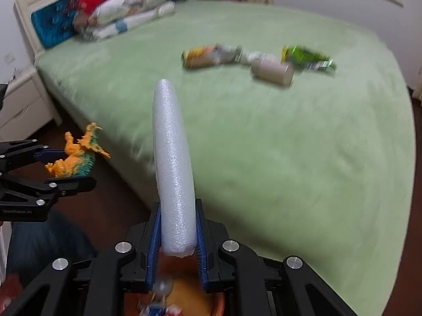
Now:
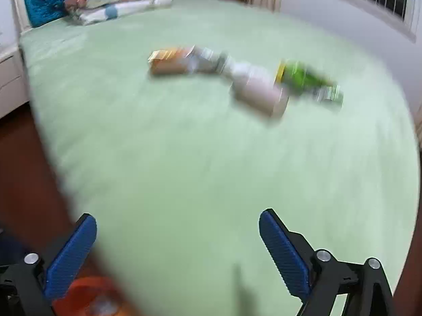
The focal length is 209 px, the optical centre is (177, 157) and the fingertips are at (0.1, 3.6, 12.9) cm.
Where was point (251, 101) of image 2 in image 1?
[266, 76]
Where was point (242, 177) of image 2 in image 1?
[272, 121]
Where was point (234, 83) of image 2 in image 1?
[252, 67]
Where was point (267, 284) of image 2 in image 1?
[309, 183]
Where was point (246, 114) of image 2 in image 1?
[265, 85]
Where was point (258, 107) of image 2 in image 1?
[272, 80]
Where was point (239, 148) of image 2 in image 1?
[266, 106]
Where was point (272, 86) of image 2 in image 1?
[279, 63]
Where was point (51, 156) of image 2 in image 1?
[117, 137]
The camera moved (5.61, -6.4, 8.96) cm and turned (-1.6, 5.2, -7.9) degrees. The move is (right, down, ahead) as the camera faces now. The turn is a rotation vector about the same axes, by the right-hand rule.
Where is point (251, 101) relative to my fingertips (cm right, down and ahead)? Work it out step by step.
Same point in image 1: (266, 76)
Lens distortion: too large to triangulate
Depth by eye: about 27.4 cm
Right of the camera: about 10.4 cm
Down from the camera: about -7.9 cm
From the fingertips = (right, down, depth) - fingertips = (10.4, -7.9, 27.4) - (0.1, 3.6, 12.9) = (10.3, -11.5, 14.5) cm
Is that point where the fingertips would close? no
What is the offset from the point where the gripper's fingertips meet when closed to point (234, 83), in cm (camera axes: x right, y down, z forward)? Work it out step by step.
Same point in image 1: (252, 67)
Lens distortion: too large to triangulate
Depth by eye: about 28.4 cm
Right of the camera: about 8.4 cm
Down from the camera: about -10.9 cm
From the fingertips = (right, down, depth) - fingertips = (8.4, -10.9, 28.4) - (0.1, 3.6, 12.9) = (8.3, -14.5, 15.5) cm
Is that point where the fingertips would close? no
